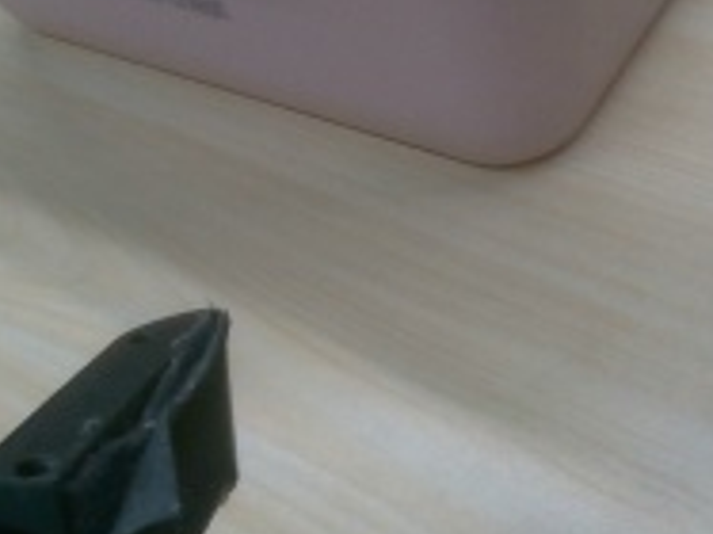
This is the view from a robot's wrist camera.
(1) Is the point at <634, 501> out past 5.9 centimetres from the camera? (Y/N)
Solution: Y
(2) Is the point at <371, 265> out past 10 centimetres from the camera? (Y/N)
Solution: Y
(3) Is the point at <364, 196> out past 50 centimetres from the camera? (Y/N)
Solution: N
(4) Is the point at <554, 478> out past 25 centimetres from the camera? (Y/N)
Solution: N
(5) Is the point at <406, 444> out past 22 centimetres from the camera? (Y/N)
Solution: N
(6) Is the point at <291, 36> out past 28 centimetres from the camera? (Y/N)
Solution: N
